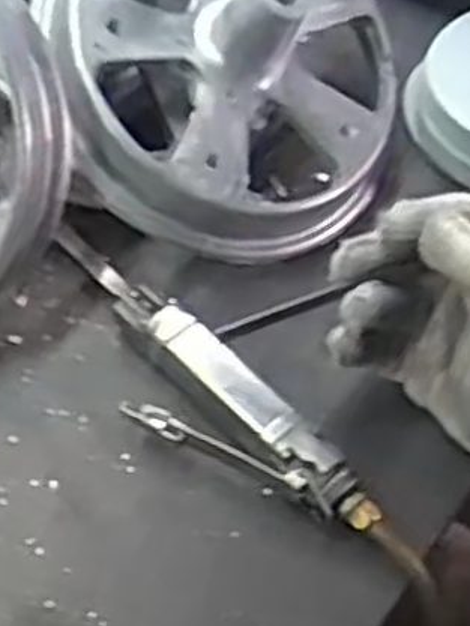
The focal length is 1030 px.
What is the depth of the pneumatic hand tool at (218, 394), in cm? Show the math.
Edge pixels: (57, 229), (371, 524)
Real size parallel to the image plane ≈ 21.6 cm
Apparent size = sqrt((371 - 57)^2 + (524 - 229)^2) = 431 px
Distance = focal length * real size / apparent size = 1030 * 21.6 / 431 = 51.6 cm
